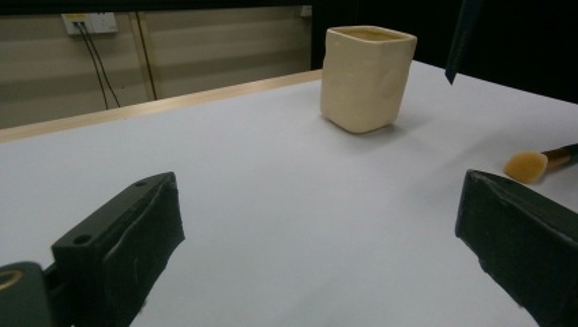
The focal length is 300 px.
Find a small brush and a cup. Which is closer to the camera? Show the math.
Small brush: at (537, 164), depth ≈ 28.3 cm
Cup: at (367, 76), depth ≈ 31.3 cm
Compare the depths: 28.3 < 31.3
Closer to the camera: small brush
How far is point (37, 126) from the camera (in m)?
0.397
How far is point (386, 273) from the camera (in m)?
0.200
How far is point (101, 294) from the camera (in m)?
0.058
